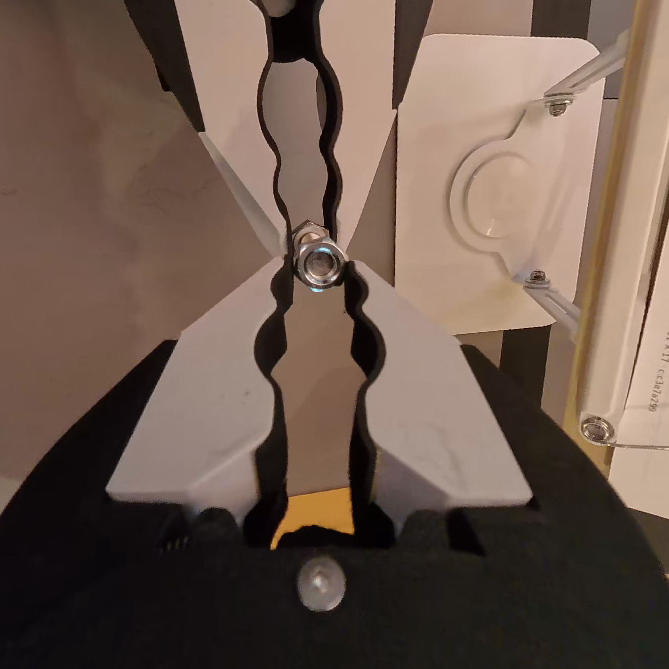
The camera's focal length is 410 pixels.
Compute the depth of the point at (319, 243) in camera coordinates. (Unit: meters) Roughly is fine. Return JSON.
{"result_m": 0.13}
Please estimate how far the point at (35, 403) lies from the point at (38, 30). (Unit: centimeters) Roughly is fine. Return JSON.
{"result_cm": 25}
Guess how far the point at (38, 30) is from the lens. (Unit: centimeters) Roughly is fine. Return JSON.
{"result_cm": 23}
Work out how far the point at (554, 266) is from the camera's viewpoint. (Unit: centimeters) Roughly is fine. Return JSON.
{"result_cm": 35}
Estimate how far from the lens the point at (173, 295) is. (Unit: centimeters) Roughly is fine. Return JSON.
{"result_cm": 30}
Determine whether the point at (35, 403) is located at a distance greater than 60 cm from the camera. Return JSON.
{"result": false}
